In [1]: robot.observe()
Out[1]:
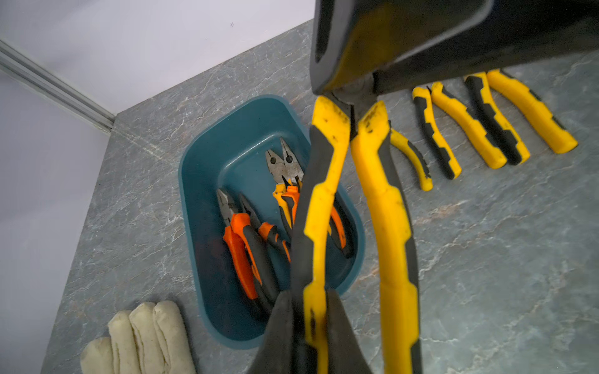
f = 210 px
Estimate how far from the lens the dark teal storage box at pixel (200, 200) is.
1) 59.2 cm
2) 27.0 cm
2) 27.0 cm

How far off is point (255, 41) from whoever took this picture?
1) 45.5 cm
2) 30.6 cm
1) 45.5 cm

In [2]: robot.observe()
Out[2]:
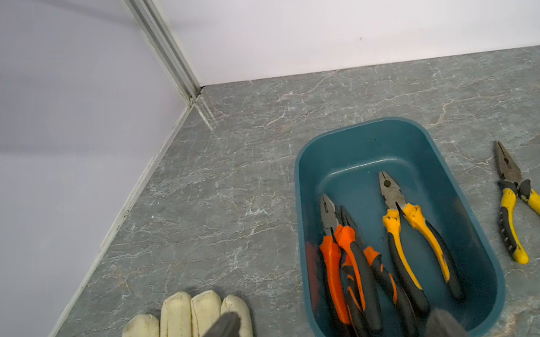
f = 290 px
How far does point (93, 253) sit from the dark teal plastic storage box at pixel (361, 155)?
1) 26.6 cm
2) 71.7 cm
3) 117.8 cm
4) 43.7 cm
4) 43.7 cm

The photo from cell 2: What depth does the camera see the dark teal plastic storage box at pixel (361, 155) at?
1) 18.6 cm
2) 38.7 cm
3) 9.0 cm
2) 38.7 cm

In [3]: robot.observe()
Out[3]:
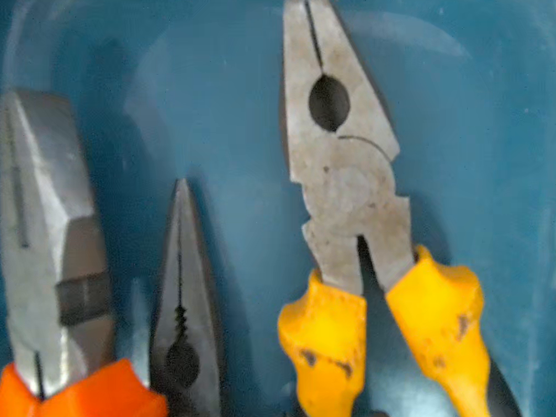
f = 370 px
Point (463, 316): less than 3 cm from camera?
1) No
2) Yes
1) No

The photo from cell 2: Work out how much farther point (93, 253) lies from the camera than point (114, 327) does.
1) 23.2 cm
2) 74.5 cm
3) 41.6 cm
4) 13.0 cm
4) 13.0 cm

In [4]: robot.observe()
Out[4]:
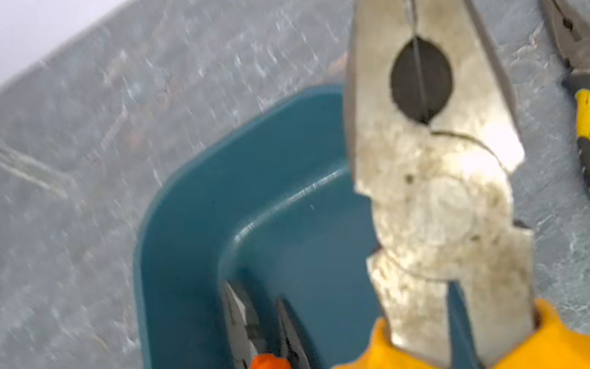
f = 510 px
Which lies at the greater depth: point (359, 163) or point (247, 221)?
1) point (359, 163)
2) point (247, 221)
2) point (247, 221)

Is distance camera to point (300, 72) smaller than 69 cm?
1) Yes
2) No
1) Yes

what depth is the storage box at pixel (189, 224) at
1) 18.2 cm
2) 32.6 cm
2) 32.6 cm

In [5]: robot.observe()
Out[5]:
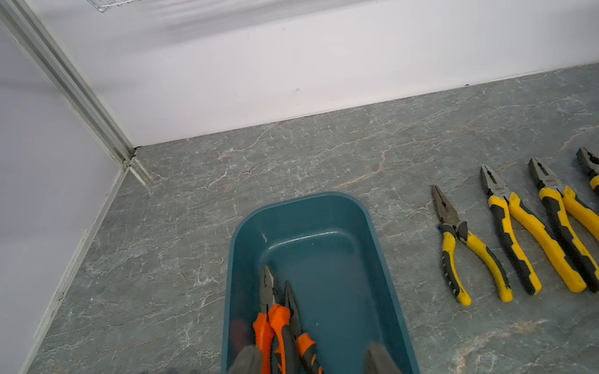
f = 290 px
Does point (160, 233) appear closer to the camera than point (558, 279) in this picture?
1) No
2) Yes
1) No

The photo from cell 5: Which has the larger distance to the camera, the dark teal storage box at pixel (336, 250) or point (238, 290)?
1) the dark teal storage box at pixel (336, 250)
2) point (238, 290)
1) the dark teal storage box at pixel (336, 250)

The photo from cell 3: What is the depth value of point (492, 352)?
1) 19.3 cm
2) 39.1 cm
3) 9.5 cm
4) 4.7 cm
3) 9.5 cm

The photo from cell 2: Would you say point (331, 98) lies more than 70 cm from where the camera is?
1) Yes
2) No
2) No

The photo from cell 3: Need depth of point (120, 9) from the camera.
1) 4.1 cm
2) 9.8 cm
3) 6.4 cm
2) 9.8 cm

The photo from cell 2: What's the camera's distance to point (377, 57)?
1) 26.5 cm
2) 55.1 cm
2) 55.1 cm

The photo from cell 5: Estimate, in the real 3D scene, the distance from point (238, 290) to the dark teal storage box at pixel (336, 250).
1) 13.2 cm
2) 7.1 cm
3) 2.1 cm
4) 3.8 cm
1) 13.2 cm

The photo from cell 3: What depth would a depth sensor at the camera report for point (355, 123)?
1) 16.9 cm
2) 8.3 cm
2) 8.3 cm

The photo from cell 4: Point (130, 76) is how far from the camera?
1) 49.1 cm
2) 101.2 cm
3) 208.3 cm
1) 49.1 cm

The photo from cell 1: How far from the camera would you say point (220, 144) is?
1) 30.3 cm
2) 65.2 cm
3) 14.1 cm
1) 30.3 cm

